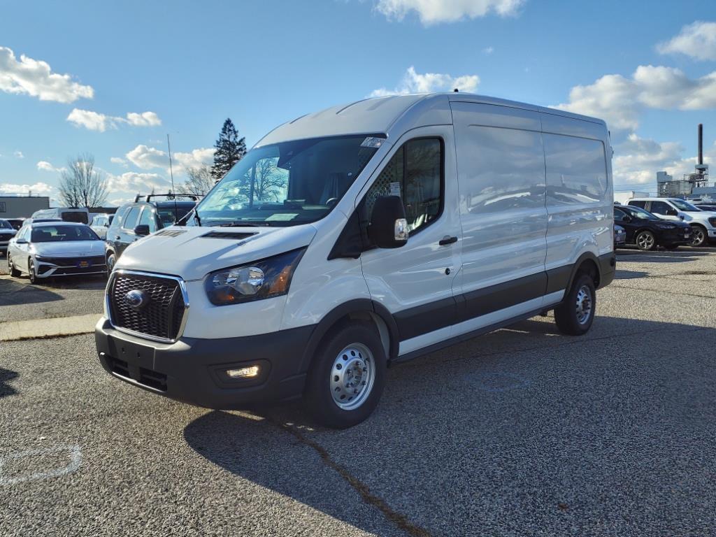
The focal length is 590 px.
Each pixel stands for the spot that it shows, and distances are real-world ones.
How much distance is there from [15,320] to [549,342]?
7916 mm

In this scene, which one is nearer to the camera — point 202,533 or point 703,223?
point 202,533

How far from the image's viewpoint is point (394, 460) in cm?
379

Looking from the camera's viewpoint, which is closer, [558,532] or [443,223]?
[558,532]

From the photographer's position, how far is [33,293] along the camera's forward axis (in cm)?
1255

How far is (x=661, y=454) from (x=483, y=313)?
6.95 feet

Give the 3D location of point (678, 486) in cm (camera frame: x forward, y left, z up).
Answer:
(339, -185, -126)

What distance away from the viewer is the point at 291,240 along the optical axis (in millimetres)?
3926

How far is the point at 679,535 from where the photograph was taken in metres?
2.90

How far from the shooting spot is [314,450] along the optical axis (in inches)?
157

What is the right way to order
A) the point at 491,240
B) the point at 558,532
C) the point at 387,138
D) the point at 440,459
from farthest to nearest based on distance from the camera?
the point at 491,240, the point at 387,138, the point at 440,459, the point at 558,532

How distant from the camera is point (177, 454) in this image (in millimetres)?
3959

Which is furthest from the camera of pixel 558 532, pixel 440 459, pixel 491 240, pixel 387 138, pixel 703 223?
pixel 703 223

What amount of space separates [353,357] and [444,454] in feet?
3.12

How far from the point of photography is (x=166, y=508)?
3236mm

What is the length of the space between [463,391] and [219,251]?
8.43 ft

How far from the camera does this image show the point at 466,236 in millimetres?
5273

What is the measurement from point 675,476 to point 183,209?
1073 centimetres

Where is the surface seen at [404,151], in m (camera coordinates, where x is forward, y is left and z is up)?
(4.74, -0.38, 0.95)

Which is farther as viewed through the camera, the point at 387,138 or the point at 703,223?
the point at 703,223

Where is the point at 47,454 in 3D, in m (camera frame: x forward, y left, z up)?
(4.00, 2.11, -1.26)

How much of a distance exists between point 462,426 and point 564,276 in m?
3.21

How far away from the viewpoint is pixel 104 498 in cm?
337
